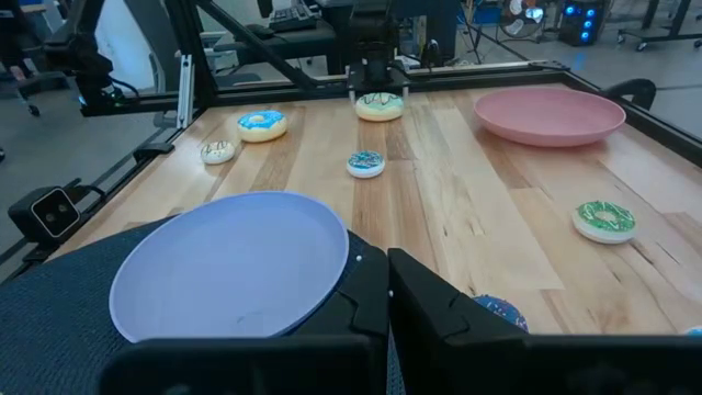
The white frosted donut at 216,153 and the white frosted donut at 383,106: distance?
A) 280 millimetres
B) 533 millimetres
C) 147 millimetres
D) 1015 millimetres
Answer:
A
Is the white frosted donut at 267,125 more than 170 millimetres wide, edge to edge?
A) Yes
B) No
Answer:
B
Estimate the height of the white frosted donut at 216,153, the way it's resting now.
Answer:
15 millimetres
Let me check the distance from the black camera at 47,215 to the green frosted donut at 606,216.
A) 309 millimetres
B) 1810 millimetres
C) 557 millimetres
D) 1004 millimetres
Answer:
C
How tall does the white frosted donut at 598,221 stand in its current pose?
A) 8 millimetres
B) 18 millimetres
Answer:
B
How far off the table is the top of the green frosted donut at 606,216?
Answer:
18 millimetres
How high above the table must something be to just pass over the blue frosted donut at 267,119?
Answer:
28 millimetres
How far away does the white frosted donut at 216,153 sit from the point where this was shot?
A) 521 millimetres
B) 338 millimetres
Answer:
A
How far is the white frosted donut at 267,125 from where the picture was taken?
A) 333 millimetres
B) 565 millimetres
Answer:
B
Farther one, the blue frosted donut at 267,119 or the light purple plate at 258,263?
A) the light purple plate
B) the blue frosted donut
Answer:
B
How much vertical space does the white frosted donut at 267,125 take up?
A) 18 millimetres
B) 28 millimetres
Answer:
B
